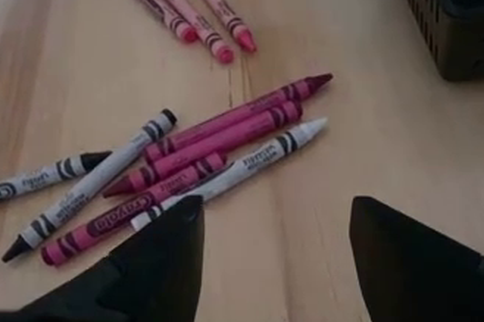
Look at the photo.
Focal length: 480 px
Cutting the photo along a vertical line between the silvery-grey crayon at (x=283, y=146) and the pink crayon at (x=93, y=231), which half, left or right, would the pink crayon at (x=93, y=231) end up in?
left
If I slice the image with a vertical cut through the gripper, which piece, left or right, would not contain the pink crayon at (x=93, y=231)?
right
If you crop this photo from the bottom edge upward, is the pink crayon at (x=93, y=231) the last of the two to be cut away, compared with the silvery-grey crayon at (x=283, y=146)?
no
